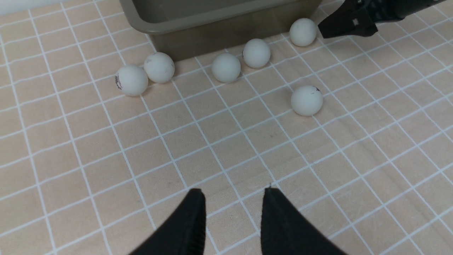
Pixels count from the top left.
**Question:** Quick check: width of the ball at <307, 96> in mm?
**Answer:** 39 mm

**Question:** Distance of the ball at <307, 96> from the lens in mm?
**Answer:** 397 mm

